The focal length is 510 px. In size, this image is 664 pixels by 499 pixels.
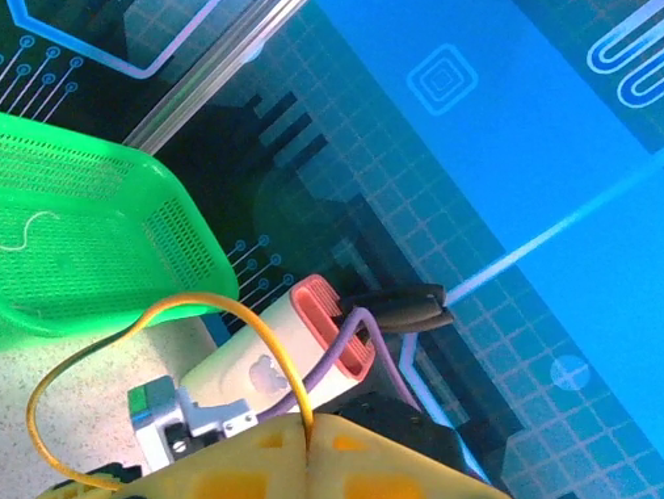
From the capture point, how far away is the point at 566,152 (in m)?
0.64

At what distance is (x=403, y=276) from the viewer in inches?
27.99

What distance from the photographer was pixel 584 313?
24.71 inches

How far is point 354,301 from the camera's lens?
25.15 inches

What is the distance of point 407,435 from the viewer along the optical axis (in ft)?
0.84

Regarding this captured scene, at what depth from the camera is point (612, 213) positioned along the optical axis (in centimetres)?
61.6

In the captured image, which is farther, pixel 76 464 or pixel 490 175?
pixel 490 175

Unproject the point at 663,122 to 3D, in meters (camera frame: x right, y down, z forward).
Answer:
(0.373, -0.143, 0.597)

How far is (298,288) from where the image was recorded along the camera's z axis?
1.928 ft

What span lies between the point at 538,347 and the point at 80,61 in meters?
0.70

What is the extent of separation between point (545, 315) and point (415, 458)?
0.62 metres

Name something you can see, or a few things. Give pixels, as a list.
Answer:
- white cord [20, 247]
- yellow cable [143, 325]

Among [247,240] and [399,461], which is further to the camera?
[247,240]

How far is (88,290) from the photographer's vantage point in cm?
59.5

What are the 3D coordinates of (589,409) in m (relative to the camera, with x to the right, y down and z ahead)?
(0.308, 0.191, 0.625)

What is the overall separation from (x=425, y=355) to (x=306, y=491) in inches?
25.83

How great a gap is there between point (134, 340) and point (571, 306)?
0.54m
